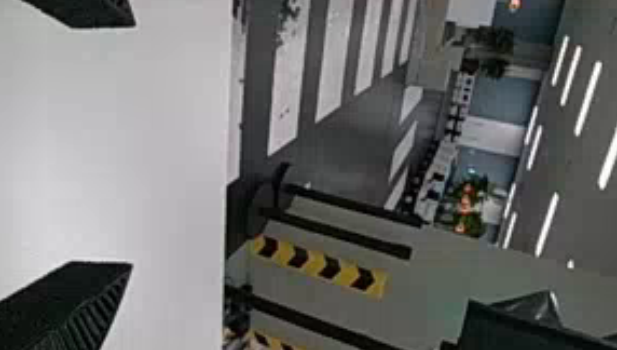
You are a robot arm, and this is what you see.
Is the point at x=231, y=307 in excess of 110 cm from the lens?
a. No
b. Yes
b.

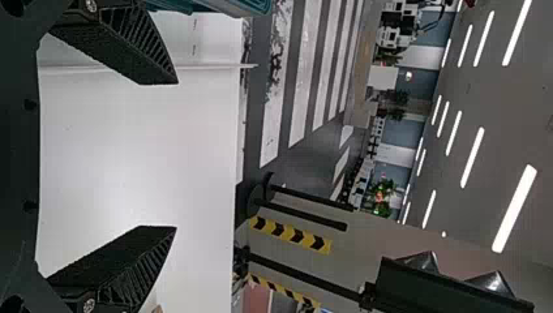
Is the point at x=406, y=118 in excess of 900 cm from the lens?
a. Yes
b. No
a.

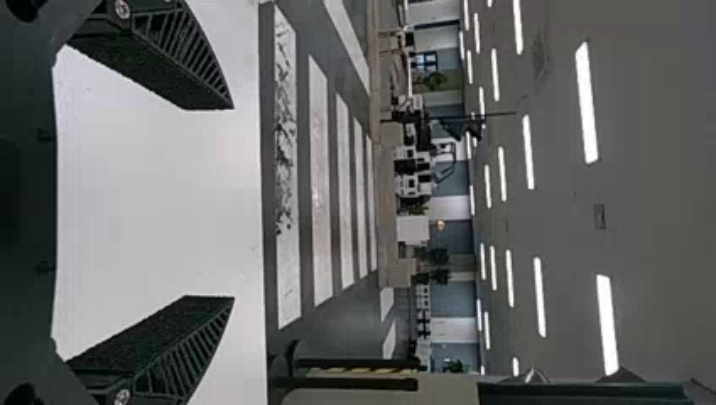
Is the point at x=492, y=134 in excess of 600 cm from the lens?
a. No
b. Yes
b.

